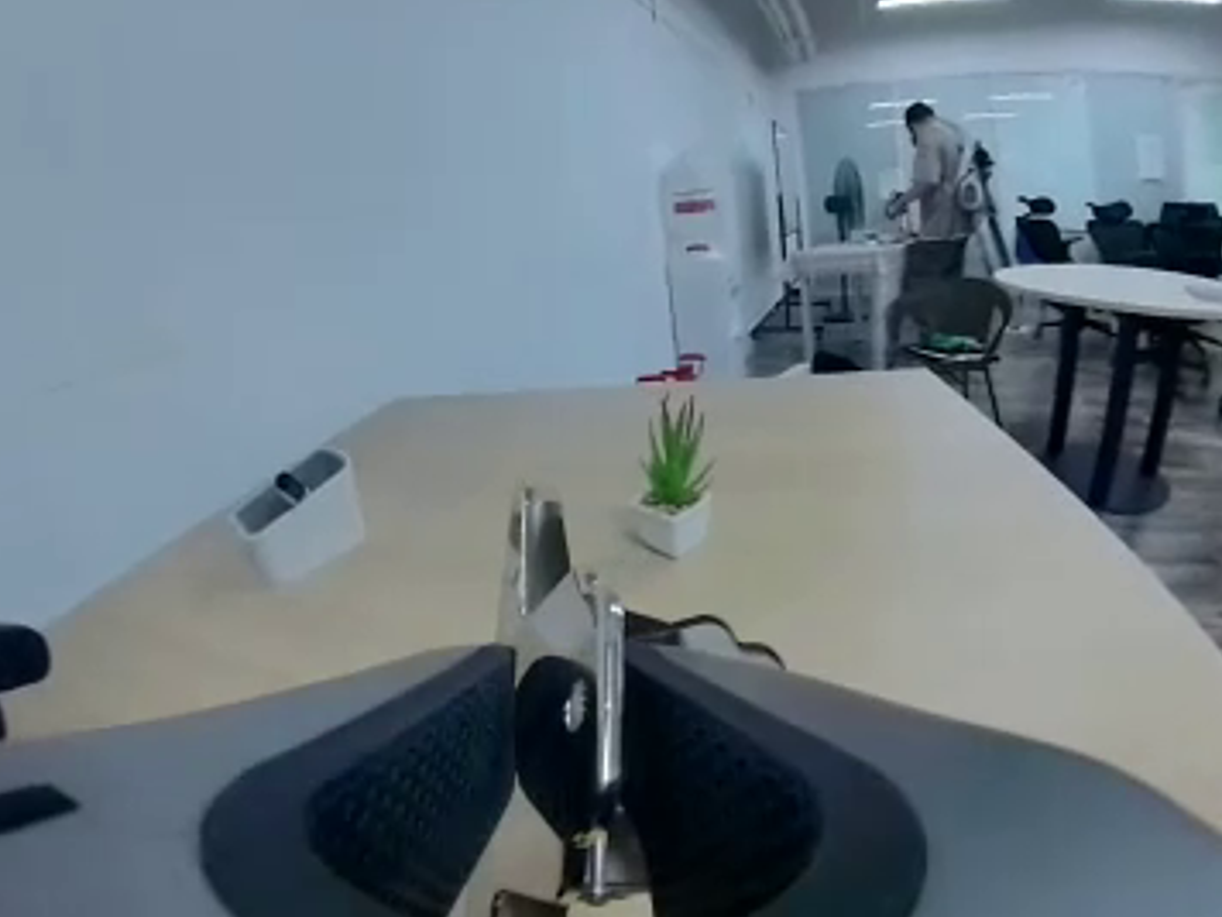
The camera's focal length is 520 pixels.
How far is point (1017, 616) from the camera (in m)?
0.28
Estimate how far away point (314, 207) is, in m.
0.94
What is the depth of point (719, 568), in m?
0.41
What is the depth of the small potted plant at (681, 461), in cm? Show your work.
Physical size ≈ 13.6 cm
Opposite edges: (663, 555), (693, 400)
Size in pixels = √((693 − 663)² + (555 − 400)²) = 158 px
Distance = focal length × physical size ÷ size in pixels = 520 × 13.6 ÷ 158 = 44.8 cm
